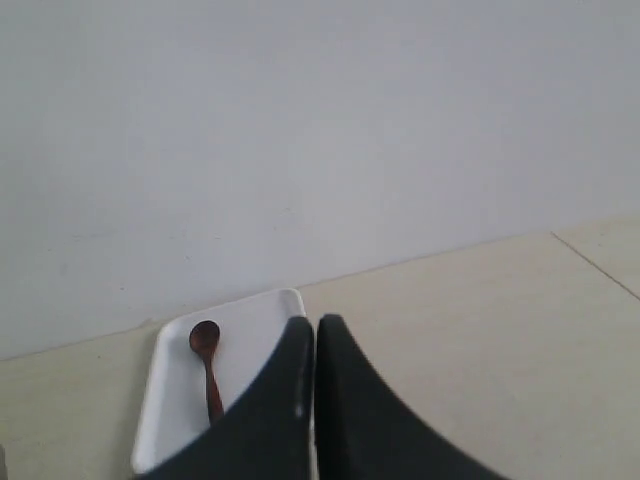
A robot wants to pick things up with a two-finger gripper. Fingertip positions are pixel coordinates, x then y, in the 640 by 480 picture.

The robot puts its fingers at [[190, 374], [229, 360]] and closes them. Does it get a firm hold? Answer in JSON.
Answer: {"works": true}

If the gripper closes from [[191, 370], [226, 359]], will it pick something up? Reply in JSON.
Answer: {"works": true}

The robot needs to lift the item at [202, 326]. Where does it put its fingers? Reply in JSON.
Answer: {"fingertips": [[196, 374], [222, 366]]}

